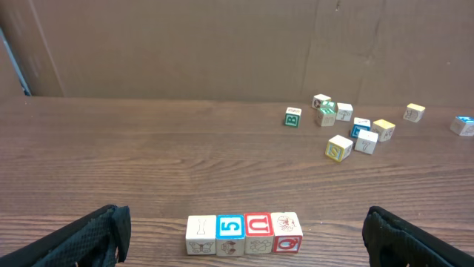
**Question:** Does the width of the white cube located at 367,138 exceed 2 centimetres? Answer yes or no.
**Answer:** yes

**Question:** Does the width of the stray cube located at 286,227 exceed 5 centimetres? Answer yes or no.
**Answer:** no

**Question:** How long is the stray cube located at 286,227, as best you can tell?
**Answer:** 4.1 centimetres

**Question:** Which is the more faraway one, the blue-marked cube located at 231,225 or the white cube located at 367,138?
**Answer:** the white cube

**Question:** distance from camera to the stray cube located at 286,227?
**Answer:** 25.5 centimetres

